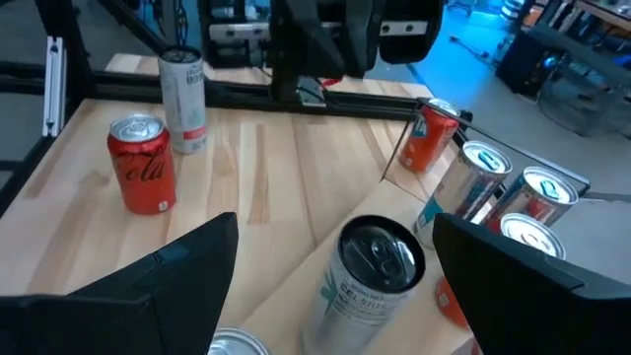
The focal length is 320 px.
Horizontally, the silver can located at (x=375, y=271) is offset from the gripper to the right.
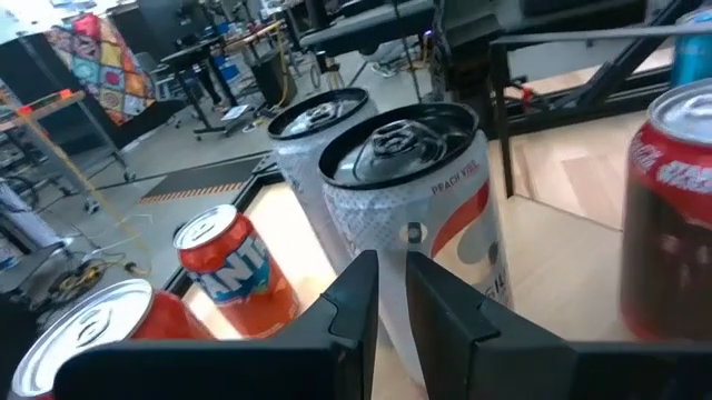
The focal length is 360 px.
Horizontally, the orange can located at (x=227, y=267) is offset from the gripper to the left.
